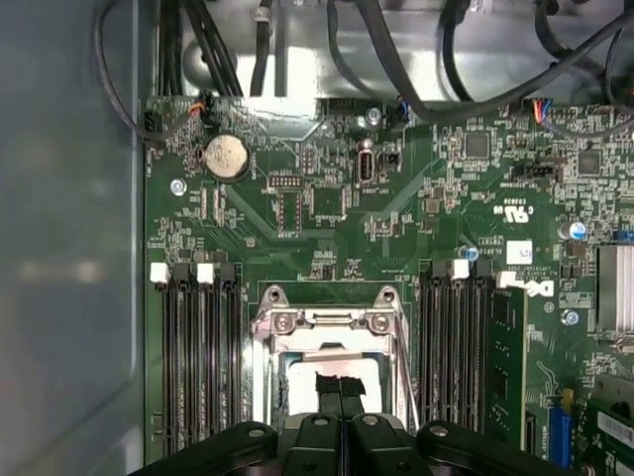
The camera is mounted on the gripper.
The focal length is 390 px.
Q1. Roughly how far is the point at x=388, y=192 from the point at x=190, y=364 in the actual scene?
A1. Approximately 12.8 centimeters

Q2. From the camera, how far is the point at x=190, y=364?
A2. Approximately 19.0 centimeters

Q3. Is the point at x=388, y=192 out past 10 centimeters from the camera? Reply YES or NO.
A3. YES

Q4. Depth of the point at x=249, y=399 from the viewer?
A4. Approximately 19.2 centimeters

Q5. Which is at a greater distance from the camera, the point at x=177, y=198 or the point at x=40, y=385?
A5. The point at x=177, y=198

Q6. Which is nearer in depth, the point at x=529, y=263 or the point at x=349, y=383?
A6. The point at x=349, y=383

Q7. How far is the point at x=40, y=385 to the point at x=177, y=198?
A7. Approximately 9.9 centimeters

